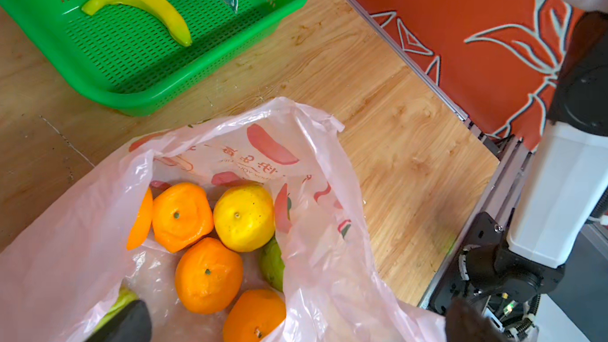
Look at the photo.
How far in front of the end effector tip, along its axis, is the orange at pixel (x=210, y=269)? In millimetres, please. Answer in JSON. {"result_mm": 175}
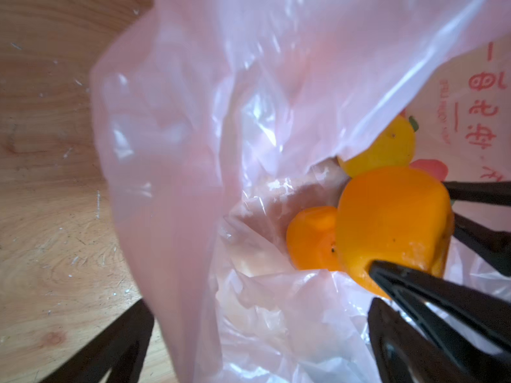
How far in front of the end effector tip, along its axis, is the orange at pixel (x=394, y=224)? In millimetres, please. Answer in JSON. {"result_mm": 43}
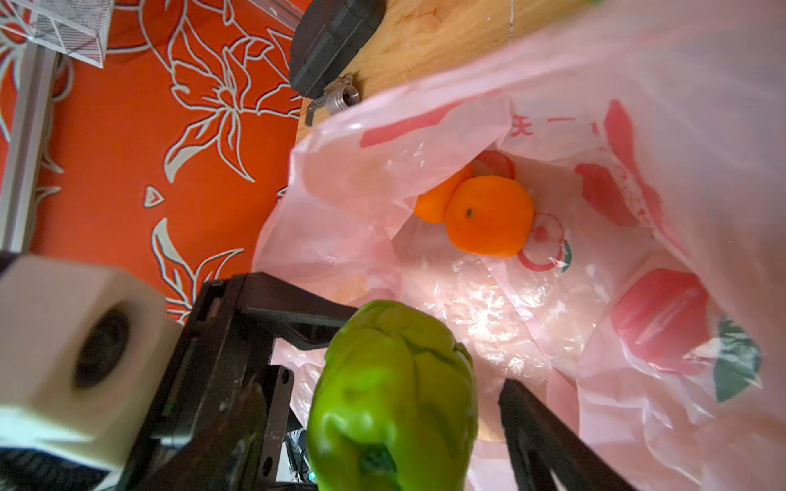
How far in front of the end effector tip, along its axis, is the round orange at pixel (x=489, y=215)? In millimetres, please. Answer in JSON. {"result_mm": 153}
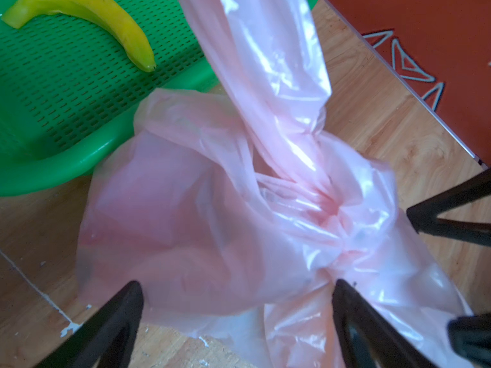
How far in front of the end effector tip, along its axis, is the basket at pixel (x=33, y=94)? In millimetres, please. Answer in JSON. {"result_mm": 166}
